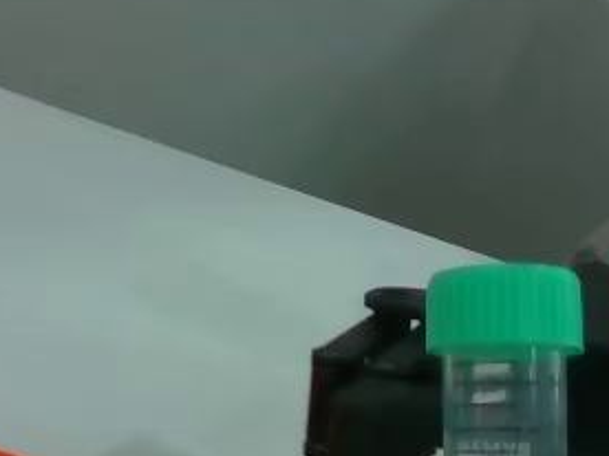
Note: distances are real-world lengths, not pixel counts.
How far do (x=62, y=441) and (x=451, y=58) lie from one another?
573 mm

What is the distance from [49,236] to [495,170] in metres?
0.48

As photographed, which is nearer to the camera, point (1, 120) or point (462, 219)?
point (1, 120)

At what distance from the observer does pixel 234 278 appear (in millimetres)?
603

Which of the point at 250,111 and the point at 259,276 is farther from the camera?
the point at 250,111

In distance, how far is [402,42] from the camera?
0.95 m

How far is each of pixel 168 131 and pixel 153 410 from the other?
0.51 meters

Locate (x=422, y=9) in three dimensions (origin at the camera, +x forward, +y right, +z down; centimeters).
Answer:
(94.0, 7.9, -14.7)

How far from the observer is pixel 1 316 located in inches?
19.71

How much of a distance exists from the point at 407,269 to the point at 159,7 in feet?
1.11

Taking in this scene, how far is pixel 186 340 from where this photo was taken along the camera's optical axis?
538 millimetres

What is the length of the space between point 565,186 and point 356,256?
350 mm

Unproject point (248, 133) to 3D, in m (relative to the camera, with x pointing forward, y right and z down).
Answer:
(0.969, -0.040, -0.068)

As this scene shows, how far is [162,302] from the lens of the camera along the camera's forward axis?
557 millimetres

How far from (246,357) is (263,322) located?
0.04 metres

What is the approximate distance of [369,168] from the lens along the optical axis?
980 mm

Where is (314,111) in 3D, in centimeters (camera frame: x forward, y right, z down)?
(96.4, 0.7, -8.2)

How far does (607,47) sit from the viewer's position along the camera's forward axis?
0.95 meters

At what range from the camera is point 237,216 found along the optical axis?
66.9 cm

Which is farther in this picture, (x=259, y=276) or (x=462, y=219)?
(x=462, y=219)

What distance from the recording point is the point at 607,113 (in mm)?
968
